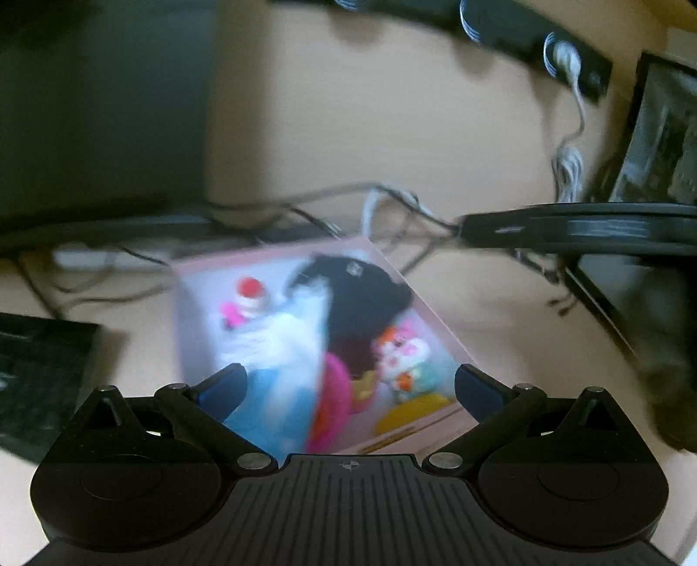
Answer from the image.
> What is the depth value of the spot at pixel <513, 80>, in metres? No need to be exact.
0.33
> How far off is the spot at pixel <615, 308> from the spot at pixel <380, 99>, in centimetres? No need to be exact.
44
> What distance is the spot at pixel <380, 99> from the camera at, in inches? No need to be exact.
13
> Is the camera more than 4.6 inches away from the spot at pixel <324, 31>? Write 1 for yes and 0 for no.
1
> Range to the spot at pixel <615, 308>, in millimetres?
360
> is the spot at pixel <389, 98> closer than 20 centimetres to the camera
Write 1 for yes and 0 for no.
0
